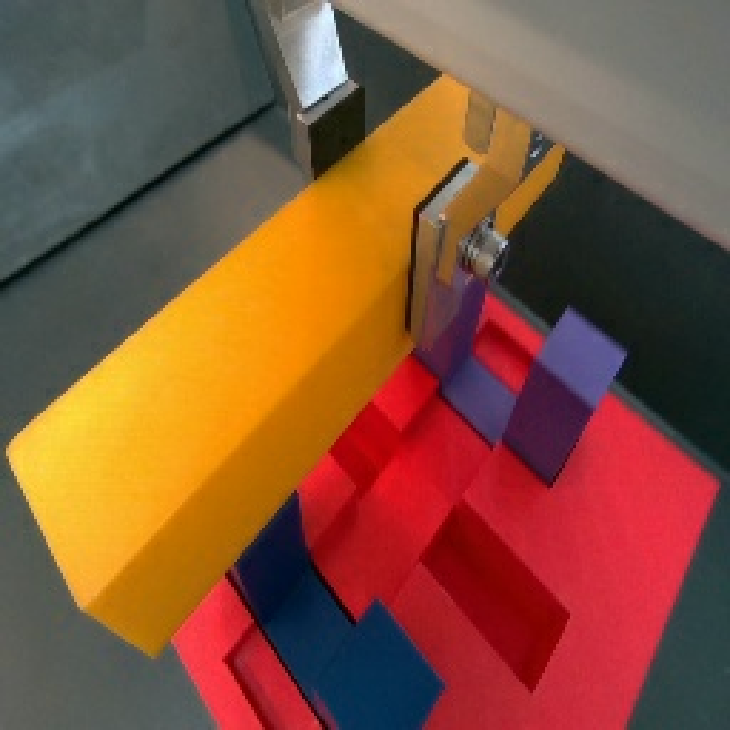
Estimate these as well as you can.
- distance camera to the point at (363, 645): 145 millimeters
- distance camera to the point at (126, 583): 84 millimeters
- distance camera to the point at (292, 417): 105 millimeters
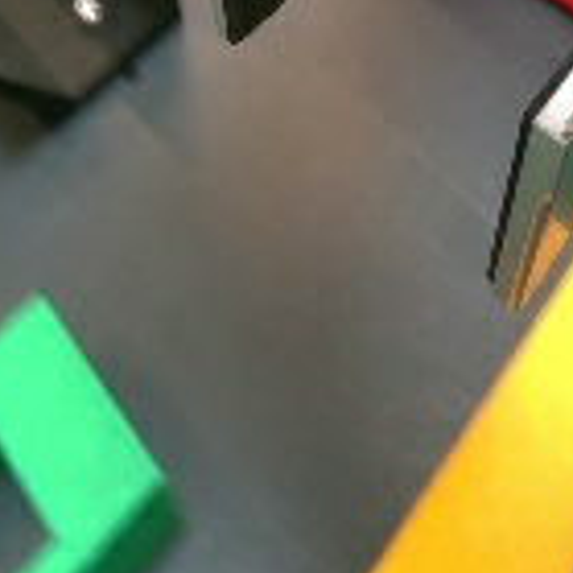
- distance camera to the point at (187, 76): 275 millimeters
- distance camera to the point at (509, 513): 162 millimeters
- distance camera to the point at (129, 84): 275 millimeters
